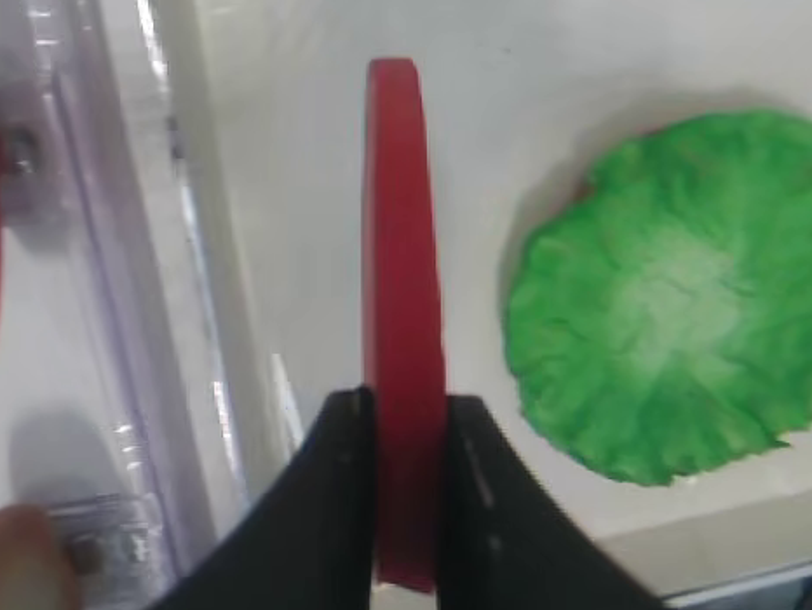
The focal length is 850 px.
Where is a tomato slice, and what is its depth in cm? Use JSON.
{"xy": [403, 311], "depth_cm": 10.0}
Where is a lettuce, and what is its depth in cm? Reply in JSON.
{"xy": [699, 291], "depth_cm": 24.9}
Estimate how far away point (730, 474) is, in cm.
31.3
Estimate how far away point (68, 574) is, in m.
0.254
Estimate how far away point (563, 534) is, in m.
0.081
